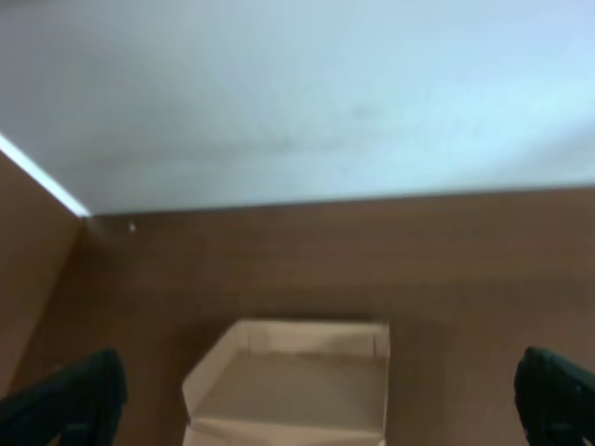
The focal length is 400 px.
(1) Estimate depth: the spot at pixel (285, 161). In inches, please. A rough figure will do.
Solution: 24
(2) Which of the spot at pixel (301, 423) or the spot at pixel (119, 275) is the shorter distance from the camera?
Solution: spot at pixel (301, 423)
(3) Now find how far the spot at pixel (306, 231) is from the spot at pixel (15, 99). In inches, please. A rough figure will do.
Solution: 17
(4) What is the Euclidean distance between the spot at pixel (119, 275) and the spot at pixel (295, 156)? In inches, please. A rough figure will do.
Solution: 13
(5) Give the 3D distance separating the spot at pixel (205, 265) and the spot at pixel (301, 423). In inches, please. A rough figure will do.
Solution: 12
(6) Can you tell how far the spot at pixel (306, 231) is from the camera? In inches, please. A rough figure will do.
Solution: 25
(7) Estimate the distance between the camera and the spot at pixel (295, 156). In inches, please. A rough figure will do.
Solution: 23
